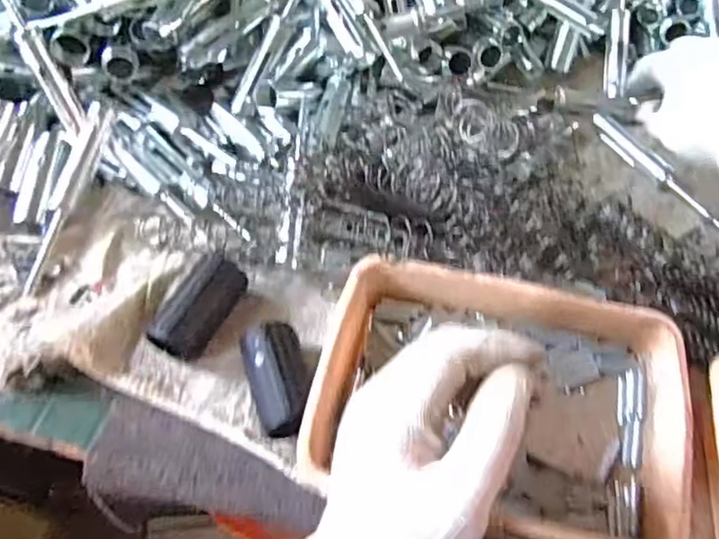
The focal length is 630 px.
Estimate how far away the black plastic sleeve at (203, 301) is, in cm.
38.3
